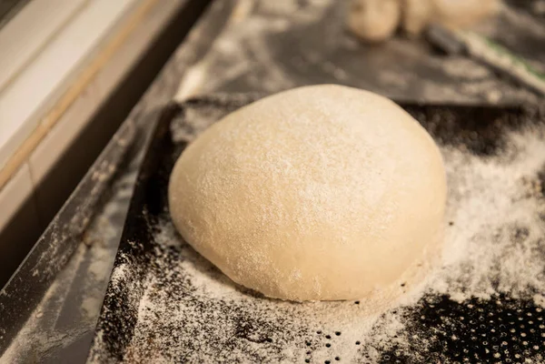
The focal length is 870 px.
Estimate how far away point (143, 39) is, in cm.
95.5
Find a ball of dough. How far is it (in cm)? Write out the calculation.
Position in the image: (313, 194)
Edge pixels: (169, 197), (444, 191)
Size in pixels = √((444 − 169)² + (197 − 191)²) = 275 px
Physical size ≈ 22.0 cm
Depth = focal length × physical size ÷ size in pixels = 870 × 22.0 ÷ 275 = 69.6 cm
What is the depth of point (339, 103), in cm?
73.5
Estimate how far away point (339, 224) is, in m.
0.676
